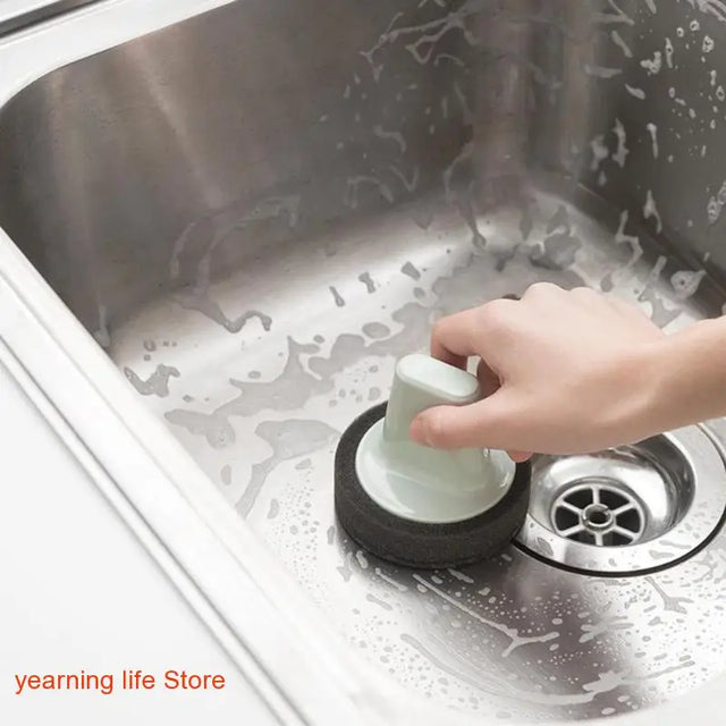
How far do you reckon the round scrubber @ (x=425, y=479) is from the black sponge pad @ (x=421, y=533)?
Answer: 3 cm
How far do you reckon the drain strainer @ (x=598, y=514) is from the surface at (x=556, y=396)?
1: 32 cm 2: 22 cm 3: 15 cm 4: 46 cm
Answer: 2
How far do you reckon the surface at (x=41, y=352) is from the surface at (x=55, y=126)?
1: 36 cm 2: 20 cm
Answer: 2
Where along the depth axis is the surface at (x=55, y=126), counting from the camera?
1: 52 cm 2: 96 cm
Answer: 2
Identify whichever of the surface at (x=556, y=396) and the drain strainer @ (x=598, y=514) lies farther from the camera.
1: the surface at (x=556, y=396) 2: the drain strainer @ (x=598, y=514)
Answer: 2
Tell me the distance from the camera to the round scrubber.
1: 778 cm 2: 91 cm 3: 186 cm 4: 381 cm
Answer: 2
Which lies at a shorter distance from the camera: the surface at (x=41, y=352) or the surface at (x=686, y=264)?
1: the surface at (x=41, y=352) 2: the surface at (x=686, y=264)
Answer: 1
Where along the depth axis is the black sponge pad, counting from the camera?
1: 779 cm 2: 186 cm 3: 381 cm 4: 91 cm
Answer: 4
